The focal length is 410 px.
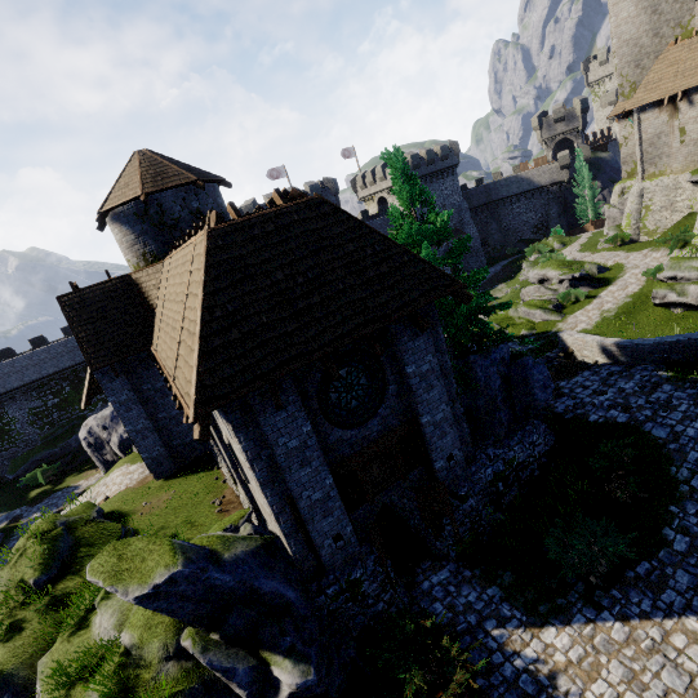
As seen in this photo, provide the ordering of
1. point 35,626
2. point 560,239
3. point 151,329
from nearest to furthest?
point 35,626 → point 151,329 → point 560,239

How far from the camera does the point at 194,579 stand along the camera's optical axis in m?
8.42

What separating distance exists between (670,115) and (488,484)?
116 feet

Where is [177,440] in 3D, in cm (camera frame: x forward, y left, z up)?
(1965, 816, -439)

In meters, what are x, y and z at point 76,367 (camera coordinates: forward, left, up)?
(41.43, 27.03, -1.87)

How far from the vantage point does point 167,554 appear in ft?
28.4

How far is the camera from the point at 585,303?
27070 mm

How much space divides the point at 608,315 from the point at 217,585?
25.2 meters

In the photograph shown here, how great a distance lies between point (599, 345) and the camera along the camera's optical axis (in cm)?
1676

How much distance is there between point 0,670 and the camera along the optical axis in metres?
10.9

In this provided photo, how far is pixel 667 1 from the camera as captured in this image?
31543 millimetres

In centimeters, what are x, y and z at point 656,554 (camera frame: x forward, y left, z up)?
(1005, -771, -515)

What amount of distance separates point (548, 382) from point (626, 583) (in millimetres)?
5528

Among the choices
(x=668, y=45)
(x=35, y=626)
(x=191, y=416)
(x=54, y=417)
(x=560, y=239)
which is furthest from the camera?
(x=560, y=239)

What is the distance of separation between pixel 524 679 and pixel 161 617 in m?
8.27

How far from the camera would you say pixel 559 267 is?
31514mm

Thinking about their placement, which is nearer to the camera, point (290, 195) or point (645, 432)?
point (290, 195)

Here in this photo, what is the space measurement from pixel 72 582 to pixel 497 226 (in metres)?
64.4

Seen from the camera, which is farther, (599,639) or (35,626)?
(35,626)

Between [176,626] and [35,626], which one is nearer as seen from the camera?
[176,626]

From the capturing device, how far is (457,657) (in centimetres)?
850

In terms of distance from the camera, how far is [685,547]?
9894 millimetres

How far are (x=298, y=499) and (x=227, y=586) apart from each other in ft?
7.51
